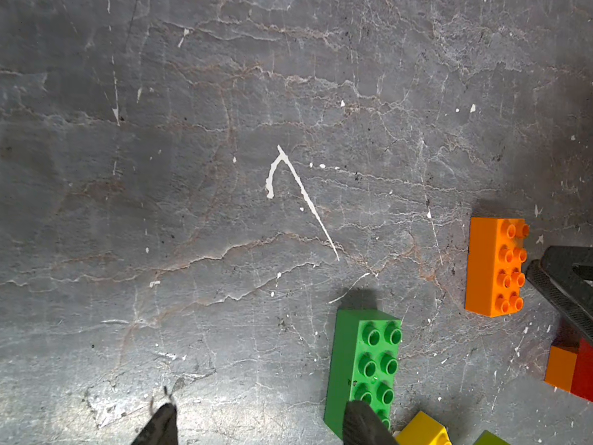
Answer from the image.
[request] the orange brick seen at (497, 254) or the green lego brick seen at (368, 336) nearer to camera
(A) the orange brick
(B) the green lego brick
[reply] (B) the green lego brick
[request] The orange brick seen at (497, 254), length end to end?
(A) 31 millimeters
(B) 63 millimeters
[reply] (B) 63 millimeters
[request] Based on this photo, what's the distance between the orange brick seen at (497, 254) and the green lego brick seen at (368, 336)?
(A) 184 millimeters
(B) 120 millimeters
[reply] (B) 120 millimeters
